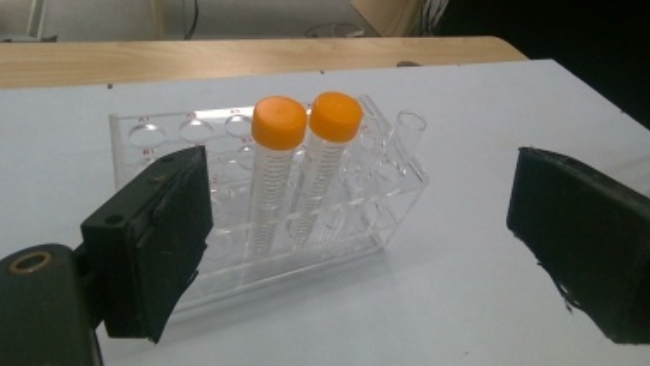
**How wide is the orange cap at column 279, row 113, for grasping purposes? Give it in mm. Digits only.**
20

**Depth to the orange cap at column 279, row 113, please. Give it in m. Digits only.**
0.141

